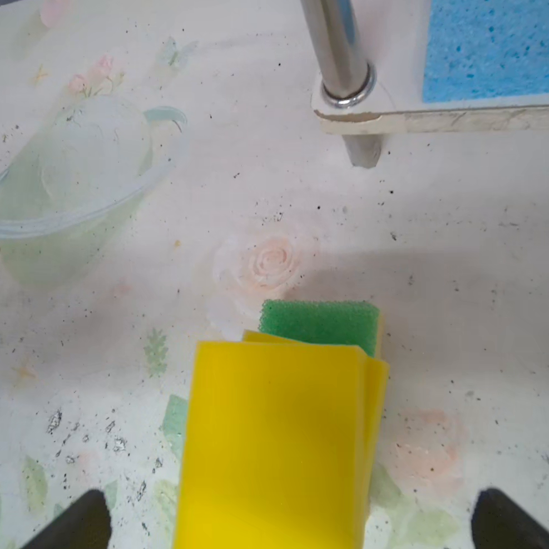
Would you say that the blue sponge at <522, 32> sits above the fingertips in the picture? Yep.
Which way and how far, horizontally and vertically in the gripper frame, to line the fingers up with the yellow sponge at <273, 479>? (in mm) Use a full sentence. In the tool frame, pointing the fingers straight at the yellow sponge at <273, 479> calls for a shift of 5 millimeters left and 30 millimeters down.
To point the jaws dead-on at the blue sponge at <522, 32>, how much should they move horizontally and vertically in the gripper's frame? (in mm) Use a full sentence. The sideways and vertical offset from the gripper's axis to the blue sponge at <522, 32> is 106 millimeters right and 111 millimeters up.
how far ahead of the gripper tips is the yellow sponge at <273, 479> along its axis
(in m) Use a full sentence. The gripper's remaining advance to be level with the yellow sponge at <273, 479> is 0.033 meters.
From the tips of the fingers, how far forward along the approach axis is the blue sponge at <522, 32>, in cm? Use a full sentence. The fingertips would come level with the blue sponge at <522, 32> after a forward move of 13.8 centimeters.
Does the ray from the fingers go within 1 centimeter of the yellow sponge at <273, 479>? Nope.
